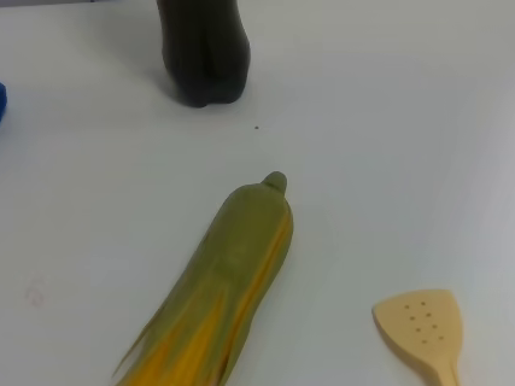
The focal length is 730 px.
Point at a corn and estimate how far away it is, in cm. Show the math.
Pixel: (189, 344)
Opposite edges: (161, 304), (245, 339)
Size in pixels = √((245 − 161)² + (339 − 304)²) = 91 px
Physical size ≈ 5.1 cm
Distance from the camera = focal length × physical size ÷ size in pixels = 730 × 5.1 ÷ 91 = 40.9 cm
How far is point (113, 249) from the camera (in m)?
0.479
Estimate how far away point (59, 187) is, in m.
0.510
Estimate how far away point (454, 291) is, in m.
0.465
